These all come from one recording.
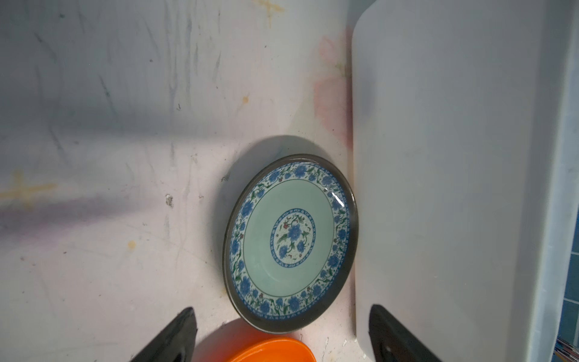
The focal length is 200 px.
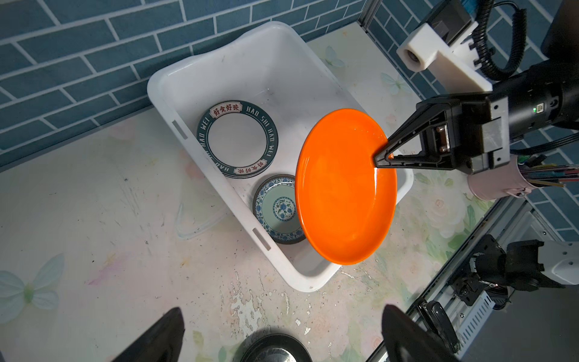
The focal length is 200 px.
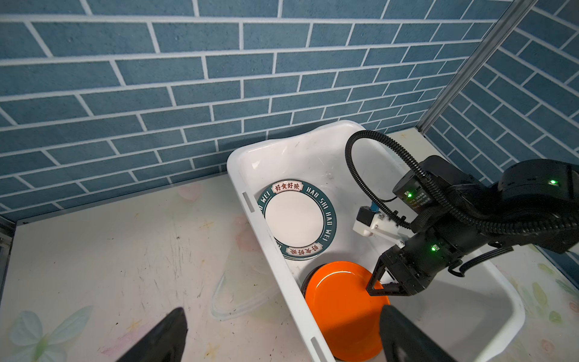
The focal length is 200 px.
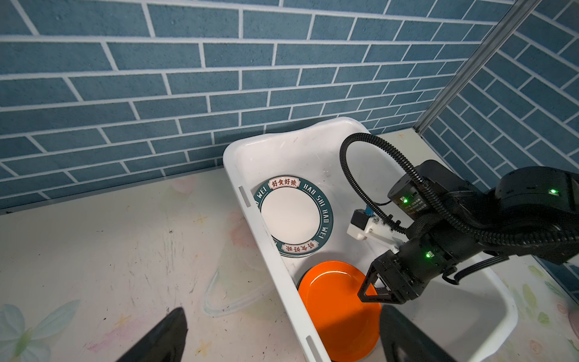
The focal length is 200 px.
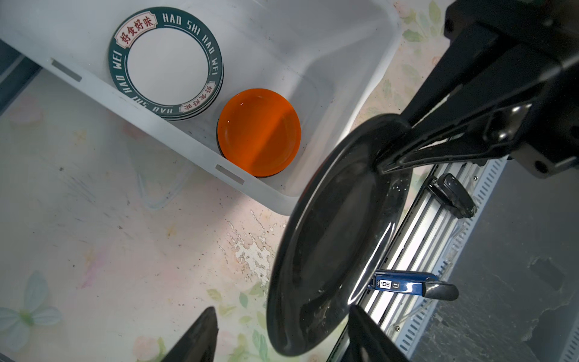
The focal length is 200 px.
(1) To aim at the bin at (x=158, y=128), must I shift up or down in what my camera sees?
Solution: up
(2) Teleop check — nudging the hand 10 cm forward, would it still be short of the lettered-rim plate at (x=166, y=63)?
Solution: yep
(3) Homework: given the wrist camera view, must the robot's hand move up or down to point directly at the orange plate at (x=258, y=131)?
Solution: up
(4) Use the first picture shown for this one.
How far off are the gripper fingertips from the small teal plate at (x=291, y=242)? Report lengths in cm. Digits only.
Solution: 10.4
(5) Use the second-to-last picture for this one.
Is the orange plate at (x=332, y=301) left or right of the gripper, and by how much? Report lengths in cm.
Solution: 9.8 to the right
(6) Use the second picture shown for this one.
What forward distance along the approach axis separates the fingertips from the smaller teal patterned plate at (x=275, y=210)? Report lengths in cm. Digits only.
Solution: 33.9
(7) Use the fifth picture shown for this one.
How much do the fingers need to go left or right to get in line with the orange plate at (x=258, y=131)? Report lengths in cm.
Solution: 3.9 to the left
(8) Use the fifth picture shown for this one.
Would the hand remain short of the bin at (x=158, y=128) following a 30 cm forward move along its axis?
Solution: nope
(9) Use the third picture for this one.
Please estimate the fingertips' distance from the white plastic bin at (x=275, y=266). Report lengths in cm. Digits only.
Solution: 18.0
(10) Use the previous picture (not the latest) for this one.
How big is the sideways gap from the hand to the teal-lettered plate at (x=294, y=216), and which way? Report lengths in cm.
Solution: 3.3 to the right
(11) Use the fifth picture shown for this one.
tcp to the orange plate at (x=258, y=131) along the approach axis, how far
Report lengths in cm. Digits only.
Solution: 33.1
